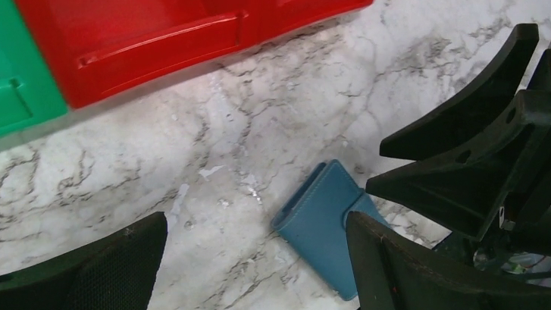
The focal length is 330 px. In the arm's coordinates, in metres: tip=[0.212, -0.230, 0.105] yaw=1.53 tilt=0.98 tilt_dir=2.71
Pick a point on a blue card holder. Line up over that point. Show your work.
Blue card holder: pixel (308, 222)
Spot straight below the gripper: (193, 204)
Error right in the picture ≈ 0.086 m
Error up in the picture ≈ -0.016 m
Picture right, in the arm's axes = (cos(yaw), sin(yaw)) = (cos(1.53), sin(1.53)) = (0.041, 0.999)
Picture up, in the arm's axes = (-sin(yaw), cos(yaw)) = (-0.999, 0.041)
Move = error right * picture right + error up * picture up = 0.086 * (0.041, 0.999) + (-0.016) * (-0.999, 0.041) = (0.020, 0.085) m
New position = tip + move = (0.212, -0.230) + (0.020, 0.085) = (0.232, -0.145) m
Distance to move = sqrt(0.020^2 + 0.085^2) = 0.087 m
Lined up already (within 0.02 m)? 0.087 >= 0.02, so no
